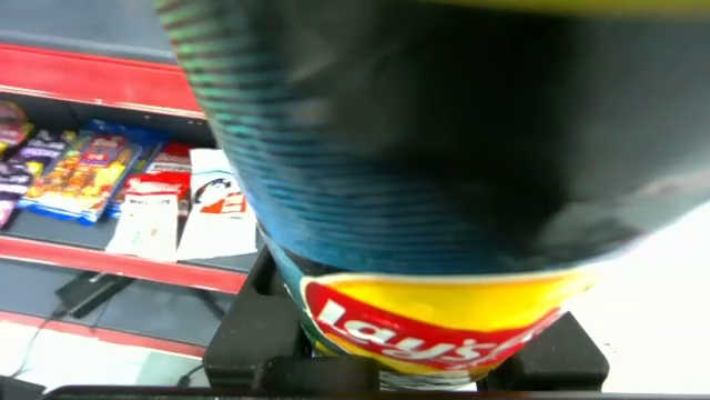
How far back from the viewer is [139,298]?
0.989 m

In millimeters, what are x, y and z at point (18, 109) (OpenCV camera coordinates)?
(-754, -207, 814)

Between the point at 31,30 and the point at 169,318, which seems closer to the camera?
the point at 31,30

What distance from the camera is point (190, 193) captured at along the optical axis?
0.679 meters

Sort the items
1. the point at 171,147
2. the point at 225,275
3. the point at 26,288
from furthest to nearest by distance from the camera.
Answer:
the point at 26,288
the point at 171,147
the point at 225,275

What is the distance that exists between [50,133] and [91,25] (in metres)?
0.643

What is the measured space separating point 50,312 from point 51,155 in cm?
46.6

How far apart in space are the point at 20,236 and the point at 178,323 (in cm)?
41.6

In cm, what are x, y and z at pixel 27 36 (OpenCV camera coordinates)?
(-26.8, -13.6, 29.8)

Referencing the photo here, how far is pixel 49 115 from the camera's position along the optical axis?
80.4 centimetres

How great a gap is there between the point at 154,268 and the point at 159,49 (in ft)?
1.560

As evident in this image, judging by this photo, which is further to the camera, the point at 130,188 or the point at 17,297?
the point at 17,297

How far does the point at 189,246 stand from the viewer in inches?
25.28

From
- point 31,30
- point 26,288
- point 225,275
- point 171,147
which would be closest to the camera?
point 31,30

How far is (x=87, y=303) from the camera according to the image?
37.82 inches

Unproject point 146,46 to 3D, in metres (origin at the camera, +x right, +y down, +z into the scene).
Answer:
(-0.167, -0.126, 0.292)

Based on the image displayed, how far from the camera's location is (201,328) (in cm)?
94.4

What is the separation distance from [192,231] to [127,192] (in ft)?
0.518

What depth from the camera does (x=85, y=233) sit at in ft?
2.166

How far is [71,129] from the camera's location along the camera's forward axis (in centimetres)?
80.2

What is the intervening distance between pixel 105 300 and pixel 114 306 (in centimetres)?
3.2

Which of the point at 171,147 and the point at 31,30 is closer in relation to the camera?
the point at 31,30

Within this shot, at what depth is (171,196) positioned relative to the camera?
26.15 inches
